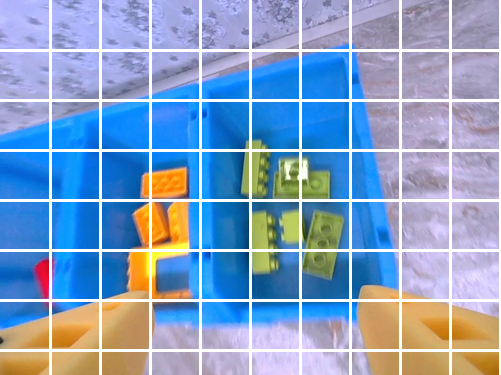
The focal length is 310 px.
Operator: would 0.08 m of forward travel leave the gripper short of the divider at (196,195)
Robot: yes
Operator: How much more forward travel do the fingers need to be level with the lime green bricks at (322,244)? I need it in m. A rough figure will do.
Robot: roughly 0.19 m
